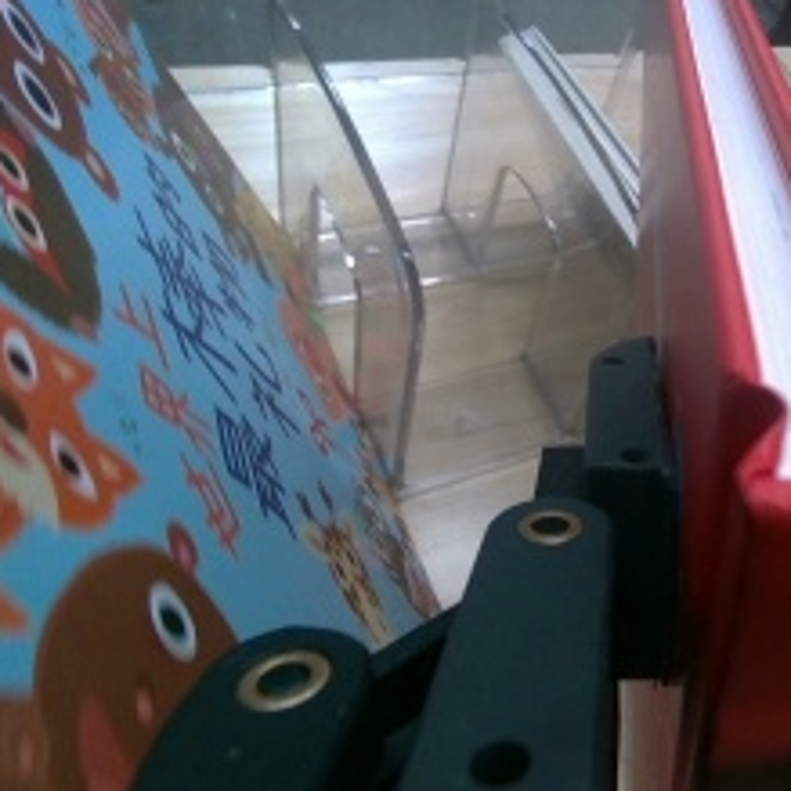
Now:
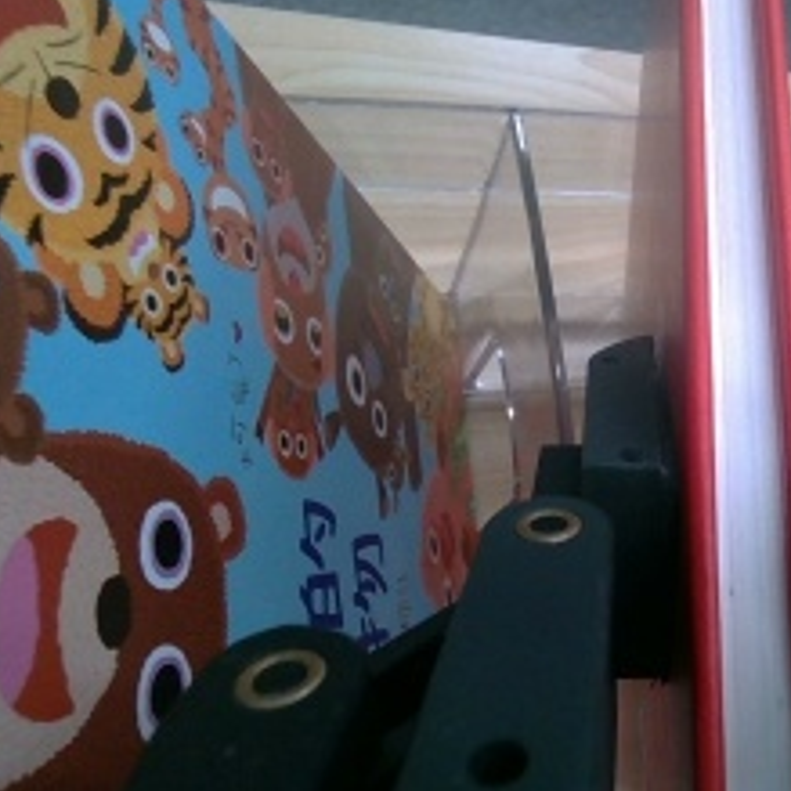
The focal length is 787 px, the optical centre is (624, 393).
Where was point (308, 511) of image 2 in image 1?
[159, 166]
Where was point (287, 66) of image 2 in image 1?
hidden
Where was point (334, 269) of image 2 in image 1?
[150, 76]
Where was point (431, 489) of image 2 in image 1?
[283, 310]
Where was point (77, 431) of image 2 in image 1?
out of view
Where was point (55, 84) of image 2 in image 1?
out of view
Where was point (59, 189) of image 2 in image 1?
out of view
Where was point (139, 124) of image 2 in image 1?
out of view
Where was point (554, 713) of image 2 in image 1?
on the gripper
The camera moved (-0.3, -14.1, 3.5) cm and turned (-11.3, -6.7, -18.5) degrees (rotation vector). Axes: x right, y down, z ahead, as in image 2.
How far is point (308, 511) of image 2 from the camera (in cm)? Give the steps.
Match in image 1: (159, 166)
Lens distortion: small
Without the rotation = (159, 166) rotated by (11.3, 6.7, 18.5) degrees = (359, -126)
Disparity in y = -126 − 511 = -637 px
Pixels from centre = -126 − 393 = -519 px
Depth = (focal length × move down − pixels from centre × move ahead) ÷ disparity = (787 × (-14.1) − (-519) × 3.5) ÷ (-637) = (-11096.7 − (-1816.5)) ÷ (-637) = -9280.2 ÷ (-637) = 14.6 cm
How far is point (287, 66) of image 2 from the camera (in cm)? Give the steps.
Match in image 1: hidden, so can't triangulate
Depth by eye ≈ 32.4 cm
